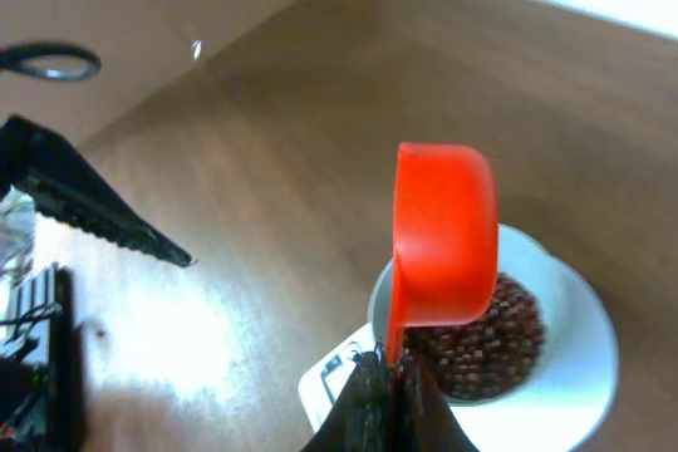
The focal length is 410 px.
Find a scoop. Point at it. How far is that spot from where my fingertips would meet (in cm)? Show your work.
Where the fingertips would meet: pixel (397, 374), depth ~ 9.5 cm
Scoop: pixel (445, 202), depth ~ 10.5 cm
Forward = object depth - fingertip depth = 10.5 - 9.5 = 1.0 cm
Right of the fingertips ~ 1.2 cm
Down from the fingertips ~ -4.1 cm
Total distance = sqrt(forward**2 + right**2 + down**2) = sqrt(1.0**2 + 1.2**2 + (-4.1)**2) = 4.4 cm
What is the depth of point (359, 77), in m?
0.60
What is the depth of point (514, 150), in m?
0.42
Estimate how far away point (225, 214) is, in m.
0.51
